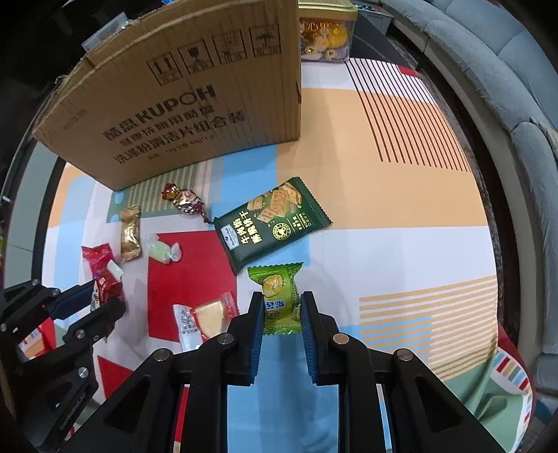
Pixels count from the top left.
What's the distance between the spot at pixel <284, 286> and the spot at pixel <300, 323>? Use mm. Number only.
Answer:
23
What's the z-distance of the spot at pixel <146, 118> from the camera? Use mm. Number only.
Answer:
122
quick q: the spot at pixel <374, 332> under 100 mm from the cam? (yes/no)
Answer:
No.
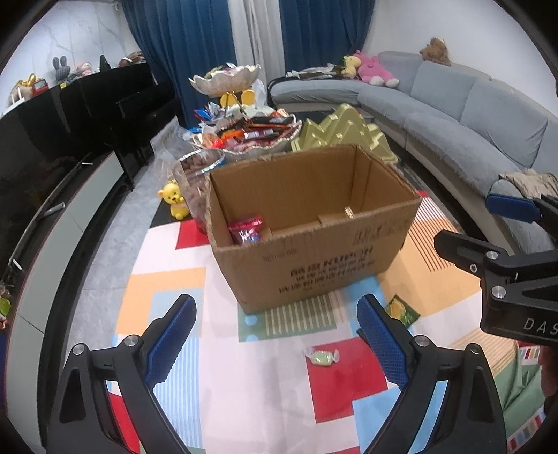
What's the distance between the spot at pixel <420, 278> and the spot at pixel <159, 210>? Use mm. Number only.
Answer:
591
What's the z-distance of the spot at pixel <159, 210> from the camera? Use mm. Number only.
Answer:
490
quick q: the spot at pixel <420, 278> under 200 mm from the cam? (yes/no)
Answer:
No.
